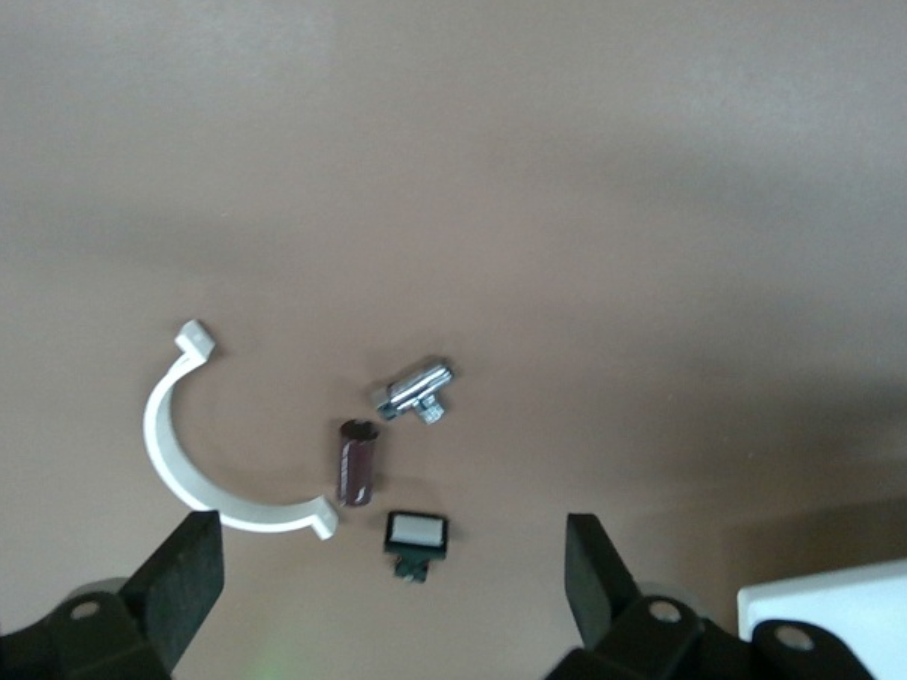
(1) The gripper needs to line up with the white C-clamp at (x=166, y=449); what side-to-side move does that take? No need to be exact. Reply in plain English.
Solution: That's 0.20 m left.
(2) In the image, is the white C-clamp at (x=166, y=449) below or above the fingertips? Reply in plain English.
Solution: In the image, the white C-clamp at (x=166, y=449) is above the fingertips.
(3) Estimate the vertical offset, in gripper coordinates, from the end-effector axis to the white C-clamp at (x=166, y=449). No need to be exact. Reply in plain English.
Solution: Move 0.06 m down.
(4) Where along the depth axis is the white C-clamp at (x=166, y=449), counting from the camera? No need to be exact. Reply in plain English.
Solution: Its depth is about 0.45 m.
